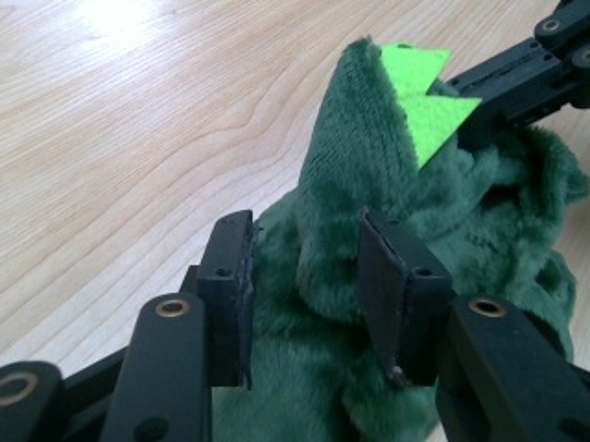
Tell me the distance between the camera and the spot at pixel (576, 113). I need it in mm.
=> 291
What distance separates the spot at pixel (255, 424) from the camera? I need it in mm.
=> 129
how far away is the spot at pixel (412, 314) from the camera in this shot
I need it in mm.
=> 75
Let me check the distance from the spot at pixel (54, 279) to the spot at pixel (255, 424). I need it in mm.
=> 105
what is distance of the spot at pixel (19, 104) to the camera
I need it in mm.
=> 201
